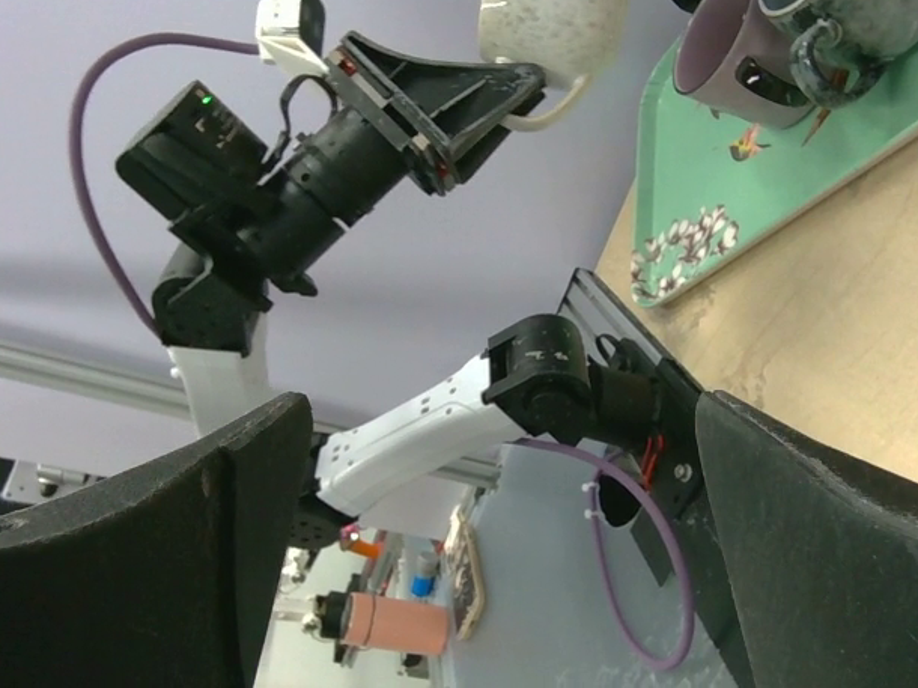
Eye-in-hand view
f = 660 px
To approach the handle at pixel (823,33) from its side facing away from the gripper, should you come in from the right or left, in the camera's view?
Right
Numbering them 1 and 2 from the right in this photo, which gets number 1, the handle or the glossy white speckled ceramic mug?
The handle
